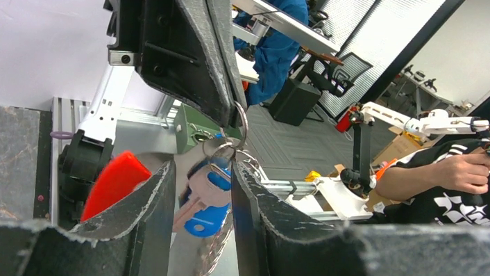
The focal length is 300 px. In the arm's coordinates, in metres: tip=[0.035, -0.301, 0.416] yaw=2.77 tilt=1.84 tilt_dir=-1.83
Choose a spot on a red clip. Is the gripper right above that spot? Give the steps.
Red clip: at (114, 182)
Where the gripper would land: (197, 178)
Offset right in the picture ≈ -0.037 m
Offset up in the picture ≈ -0.011 m
Picture right, in the arm's axes = (cos(yaw), sin(yaw)) = (cos(2.77), sin(2.77)) = (-0.932, 0.363)
Picture up, in the arm's axes = (-sin(yaw), cos(yaw)) = (-0.363, -0.932)
Move = offset right · picture right + offset up · picture up = -0.037 · (-0.932, 0.363) + (-0.011) · (-0.363, -0.932) = (0.038, -0.003) m
Goal = tip + move = (0.035, -0.301) + (0.038, -0.003) = (0.073, -0.304) m
Distance to move = √(0.038² + (-0.003)²) = 0.038 m
Lined up (within 0.02 m)? 0.038 ≥ 0.02, so no
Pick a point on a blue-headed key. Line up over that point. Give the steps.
Blue-headed key: at (211, 222)
Where the gripper would land: (197, 178)
Offset right in the picture ≈ 0.017 m
Offset up in the picture ≈ -0.006 m
Picture right, in the arm's axes = (cos(yaw), sin(yaw)) = (cos(2.77), sin(2.77)) = (-0.932, 0.363)
Picture up, in the arm's axes = (-sin(yaw), cos(yaw)) = (-0.363, -0.932)
Move = offset right · picture right + offset up · picture up = 0.017 · (-0.932, 0.363) + (-0.006) · (-0.363, -0.932) = (-0.014, 0.012) m
Goal = tip + move = (0.035, -0.301) + (-0.014, 0.012) = (0.021, -0.289) m
Distance to move = √((-0.014)² + 0.012²) = 0.018 m
Lined up to begin with (within 0.02 m)? 0.018 < 0.02, so yes
